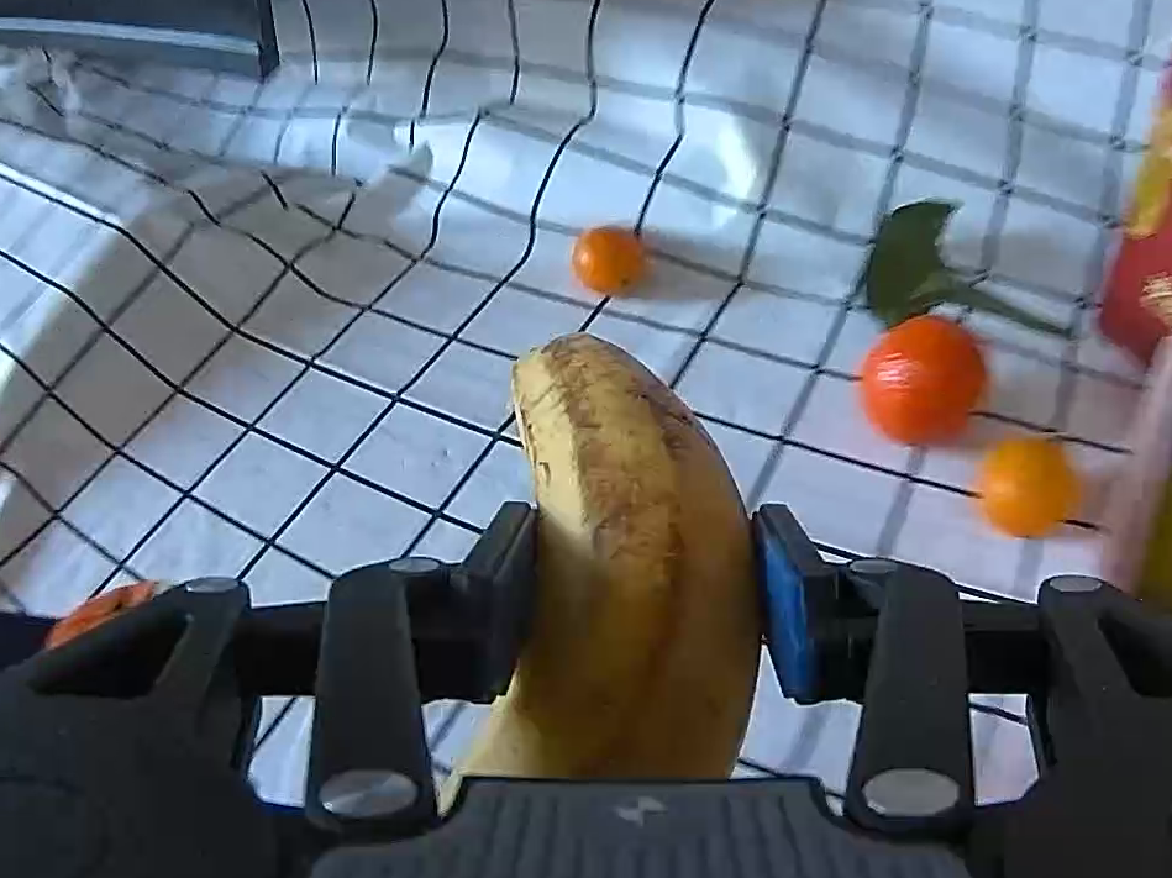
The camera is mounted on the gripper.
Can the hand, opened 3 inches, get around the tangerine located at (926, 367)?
yes
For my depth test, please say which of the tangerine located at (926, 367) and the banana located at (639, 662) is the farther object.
the tangerine
